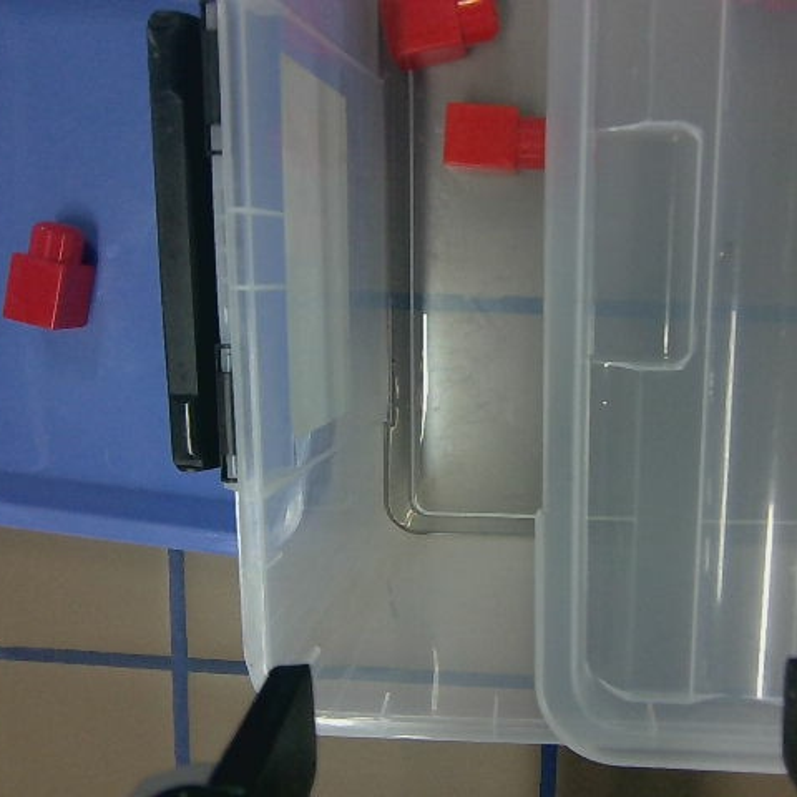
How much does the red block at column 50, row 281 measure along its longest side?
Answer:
5.9 cm
